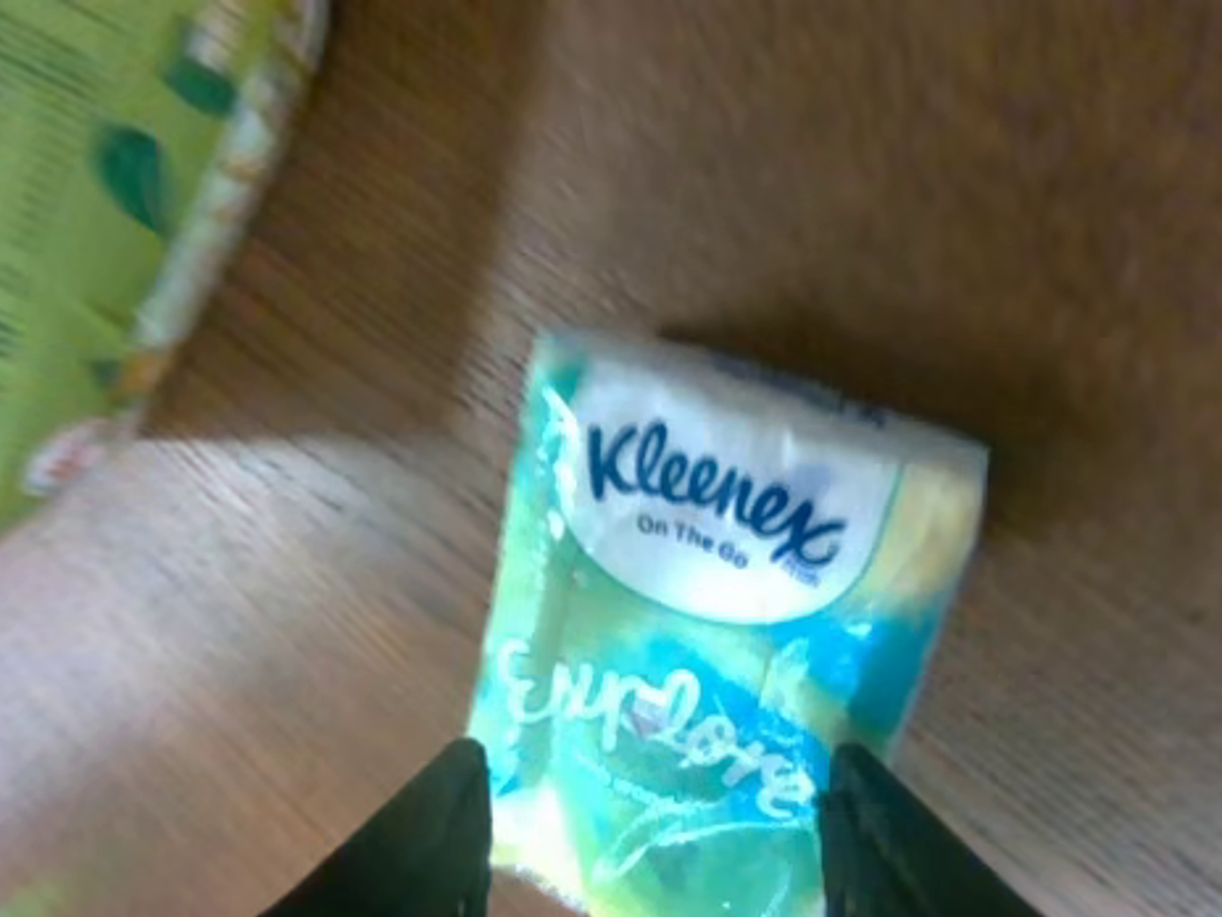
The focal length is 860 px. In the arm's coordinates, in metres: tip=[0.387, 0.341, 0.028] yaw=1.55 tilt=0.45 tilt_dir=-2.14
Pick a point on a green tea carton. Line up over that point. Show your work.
Green tea carton: at (1, 238)
Spot straight below the gripper: (663, 768)
Offset right in the image ≈ -0.086 m
Offset up in the image ≈ 0.060 m
Image right, in the arm's axes = (cos(yaw), sin(yaw)) = (cos(1.55), sin(1.55)) = (0.021, 1.000)
Image up, in the arm's axes = (-sin(yaw), cos(yaw)) = (-1.000, 0.021)
Move = offset right · image right + offset up · image up = -0.086 · (0.021, 1.000) + 0.060 · (-1.000, 0.021) = (-0.062, -0.085) m
Goal = tip + move = (0.387, 0.341) + (-0.062, -0.085) = (0.325, 0.256) m
Length of the move = √((-0.062)² + (-0.085)²) = 0.105 m
Lined up already (within 0.02 m)? 0.105 ≥ 0.02, so no
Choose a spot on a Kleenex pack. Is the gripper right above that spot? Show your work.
Kleenex pack: at (715, 633)
Spot straight below the gripper: (663, 768)
Offset right in the image ≈ 0.005 m
Offset up in the image ≈ 0.017 m
Image right, in the arm's axes = (cos(yaw), sin(yaw)) = (cos(1.55), sin(1.55)) = (0.021, 1.000)
Image up, in the arm's axes = (-sin(yaw), cos(yaw)) = (-1.000, 0.021)
Move = offset right · image right + offset up · image up = 0.005 · (0.021, 1.000) + 0.017 · (-1.000, 0.021) = (-0.017, 0.005) m
Goal = tip + move = (0.387, 0.341) + (-0.017, 0.005) = (0.370, 0.346) m
Length of the move = √((-0.017)² + 0.005²) = 0.018 m
Lined up (within 0.02 m)? 0.018 < 0.02, so yes
